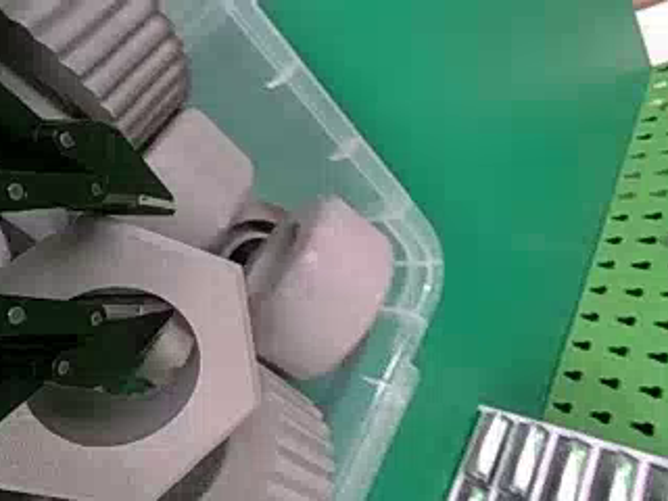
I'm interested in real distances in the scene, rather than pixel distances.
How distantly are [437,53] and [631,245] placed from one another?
468 millimetres

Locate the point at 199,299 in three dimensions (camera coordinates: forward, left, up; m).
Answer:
(0.161, 0.047, -0.017)

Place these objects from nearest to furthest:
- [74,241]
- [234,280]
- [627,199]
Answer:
[74,241] → [234,280] → [627,199]

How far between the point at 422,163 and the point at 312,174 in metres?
0.243

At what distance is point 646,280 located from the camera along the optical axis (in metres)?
0.648

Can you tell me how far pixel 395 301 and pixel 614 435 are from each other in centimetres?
47.2

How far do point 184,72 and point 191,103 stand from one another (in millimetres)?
35

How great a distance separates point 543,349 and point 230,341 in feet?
1.927

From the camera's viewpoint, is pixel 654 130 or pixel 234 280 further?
pixel 654 130

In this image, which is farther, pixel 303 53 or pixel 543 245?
pixel 543 245

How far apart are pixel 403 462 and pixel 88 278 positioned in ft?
1.321

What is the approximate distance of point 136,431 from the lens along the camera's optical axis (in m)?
0.161

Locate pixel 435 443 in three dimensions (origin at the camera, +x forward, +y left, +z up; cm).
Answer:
(48.7, -11.1, -21.2)

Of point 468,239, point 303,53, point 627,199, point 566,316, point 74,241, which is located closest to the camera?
point 74,241

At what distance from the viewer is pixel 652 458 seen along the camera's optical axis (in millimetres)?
390

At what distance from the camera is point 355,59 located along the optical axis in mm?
425

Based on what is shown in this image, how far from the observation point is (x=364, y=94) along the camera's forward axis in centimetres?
43.1

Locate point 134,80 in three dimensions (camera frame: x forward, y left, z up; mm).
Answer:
(199, 86, 74)

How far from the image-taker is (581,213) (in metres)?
0.705

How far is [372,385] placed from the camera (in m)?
0.247

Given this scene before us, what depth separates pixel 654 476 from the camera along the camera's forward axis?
1.254ft

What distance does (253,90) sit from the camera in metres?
0.229
